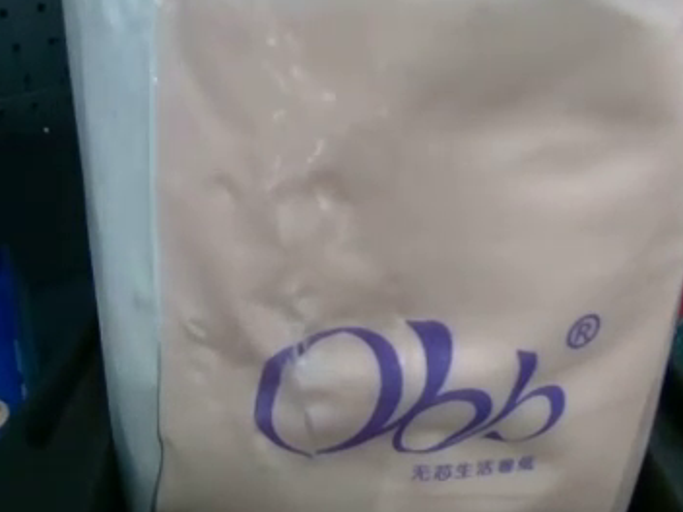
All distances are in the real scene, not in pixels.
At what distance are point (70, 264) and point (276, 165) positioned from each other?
0.391 m

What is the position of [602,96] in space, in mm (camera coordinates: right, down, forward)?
(27, -17, 69)

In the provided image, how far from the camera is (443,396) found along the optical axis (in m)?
0.077

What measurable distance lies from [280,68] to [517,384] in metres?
0.046

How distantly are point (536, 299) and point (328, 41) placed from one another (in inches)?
1.46

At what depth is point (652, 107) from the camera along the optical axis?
70 millimetres

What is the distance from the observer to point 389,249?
72 mm

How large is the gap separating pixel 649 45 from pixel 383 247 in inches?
1.33

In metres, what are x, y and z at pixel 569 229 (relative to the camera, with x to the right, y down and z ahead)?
(0.025, -0.003, 0.073)

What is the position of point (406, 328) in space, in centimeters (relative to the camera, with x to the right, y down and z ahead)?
(0.7, 0.9, 7.4)

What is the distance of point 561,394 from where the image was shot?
8.0 centimetres

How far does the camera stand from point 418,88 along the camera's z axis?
2.60 inches

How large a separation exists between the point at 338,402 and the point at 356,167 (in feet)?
0.092

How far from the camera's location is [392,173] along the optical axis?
0.227ft

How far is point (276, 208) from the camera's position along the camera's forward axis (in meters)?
0.069

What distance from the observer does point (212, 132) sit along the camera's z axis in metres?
0.066

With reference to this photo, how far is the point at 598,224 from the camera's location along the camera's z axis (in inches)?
2.90
